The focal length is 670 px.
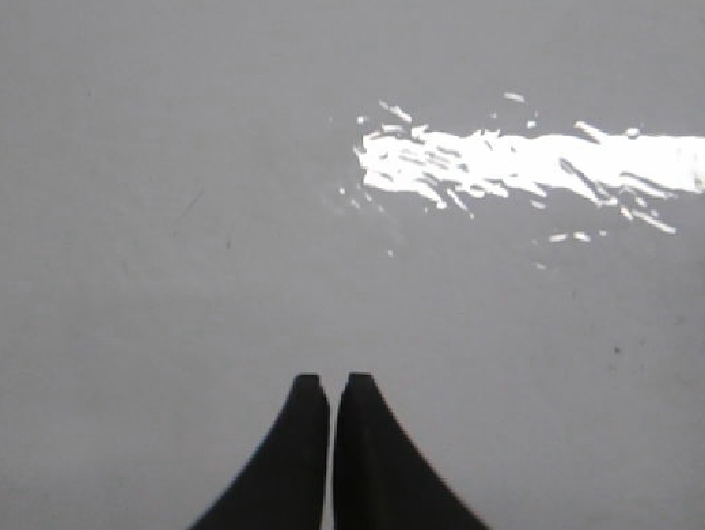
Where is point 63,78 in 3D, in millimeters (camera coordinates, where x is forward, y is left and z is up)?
(249, 110, 71)

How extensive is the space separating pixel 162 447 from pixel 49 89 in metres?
0.138

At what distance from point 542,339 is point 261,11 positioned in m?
0.164

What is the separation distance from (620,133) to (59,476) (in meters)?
0.232

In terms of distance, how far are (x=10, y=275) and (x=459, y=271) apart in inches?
6.20

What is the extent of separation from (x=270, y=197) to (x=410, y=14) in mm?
95

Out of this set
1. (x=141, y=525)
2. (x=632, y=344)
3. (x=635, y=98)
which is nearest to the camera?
(x=141, y=525)

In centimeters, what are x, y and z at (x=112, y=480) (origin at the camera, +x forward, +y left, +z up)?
(21.8, 7.7, -6.9)

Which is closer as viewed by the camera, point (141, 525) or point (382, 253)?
point (141, 525)

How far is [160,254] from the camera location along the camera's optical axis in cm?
23.6

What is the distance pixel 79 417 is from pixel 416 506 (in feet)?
0.578

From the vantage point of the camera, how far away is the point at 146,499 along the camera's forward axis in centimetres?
21.8

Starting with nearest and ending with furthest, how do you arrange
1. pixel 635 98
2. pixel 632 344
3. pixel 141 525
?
pixel 141 525 < pixel 632 344 < pixel 635 98

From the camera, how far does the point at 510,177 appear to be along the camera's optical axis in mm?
251

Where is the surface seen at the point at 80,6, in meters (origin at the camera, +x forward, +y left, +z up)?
(0.257, 0.106, 0.101)

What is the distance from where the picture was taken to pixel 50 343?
0.227 metres

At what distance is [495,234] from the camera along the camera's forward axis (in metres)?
0.245

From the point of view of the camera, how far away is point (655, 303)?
0.242 meters

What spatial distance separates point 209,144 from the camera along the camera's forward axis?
0.247 m

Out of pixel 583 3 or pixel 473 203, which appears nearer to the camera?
pixel 473 203

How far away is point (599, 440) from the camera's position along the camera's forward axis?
0.752 ft

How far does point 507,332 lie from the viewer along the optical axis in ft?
0.775

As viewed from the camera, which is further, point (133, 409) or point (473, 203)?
point (473, 203)
